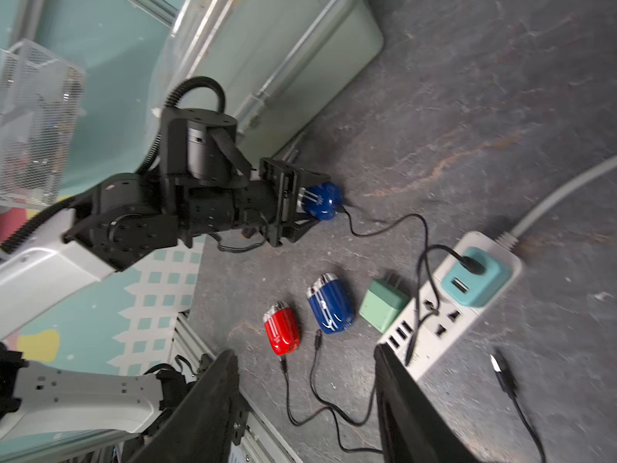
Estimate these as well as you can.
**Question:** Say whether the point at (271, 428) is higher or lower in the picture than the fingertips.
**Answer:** In the picture, the point at (271, 428) appears lower than the fingertips.

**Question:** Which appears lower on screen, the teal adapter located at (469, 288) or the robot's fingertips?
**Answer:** The robot's fingertips are lower in the image.

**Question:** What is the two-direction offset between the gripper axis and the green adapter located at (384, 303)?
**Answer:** The alignment correction needed for the green adapter located at (384, 303) in the gripper frame is 9.2cm right and 12.0cm down.

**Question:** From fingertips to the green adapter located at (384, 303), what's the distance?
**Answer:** The green adapter located at (384, 303) is 22.5cm away.

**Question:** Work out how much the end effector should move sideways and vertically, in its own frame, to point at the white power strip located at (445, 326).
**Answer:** To center the white power strip located at (445, 326) on the tool axis, the gripper moves 13.5cm right and 10.4cm down.

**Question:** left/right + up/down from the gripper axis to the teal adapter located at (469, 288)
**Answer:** The alignment correction needed for the teal adapter located at (469, 288) in the gripper frame is 12.8cm right and 4.3cm down.

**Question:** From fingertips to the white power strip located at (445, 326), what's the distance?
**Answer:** The white power strip located at (445, 326) is 20.8cm away.

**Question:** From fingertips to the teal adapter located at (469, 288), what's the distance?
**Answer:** The teal adapter located at (469, 288) is 16.7cm away.

